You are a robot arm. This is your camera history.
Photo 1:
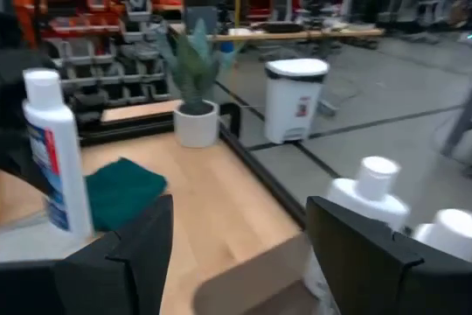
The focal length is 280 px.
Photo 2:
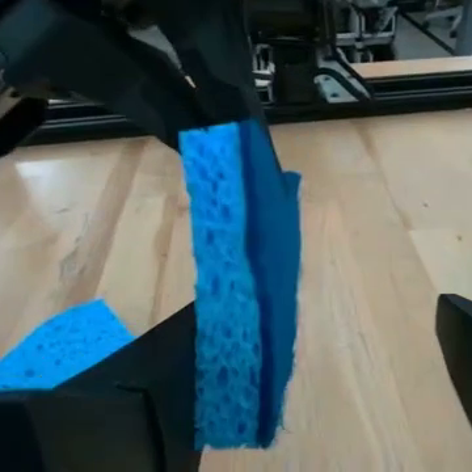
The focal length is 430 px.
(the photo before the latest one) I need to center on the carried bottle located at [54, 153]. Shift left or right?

left

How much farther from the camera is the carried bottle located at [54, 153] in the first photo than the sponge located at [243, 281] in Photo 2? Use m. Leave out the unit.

0.182

